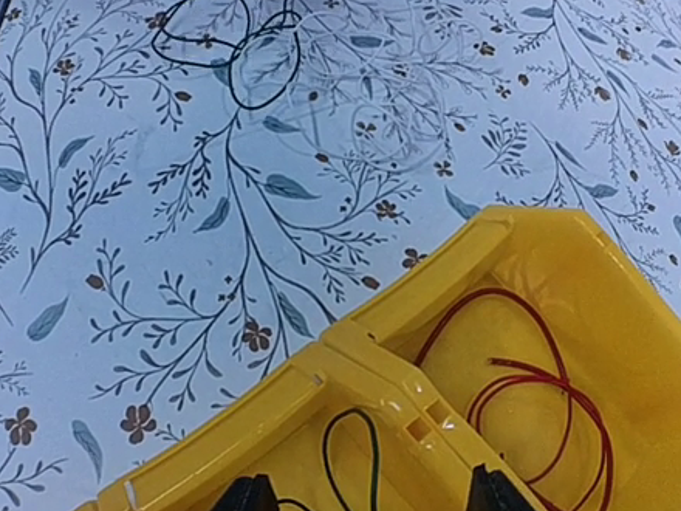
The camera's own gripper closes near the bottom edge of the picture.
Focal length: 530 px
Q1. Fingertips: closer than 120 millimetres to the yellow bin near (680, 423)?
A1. nope

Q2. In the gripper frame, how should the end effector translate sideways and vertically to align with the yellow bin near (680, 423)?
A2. right 155 millimetres, down 91 millimetres

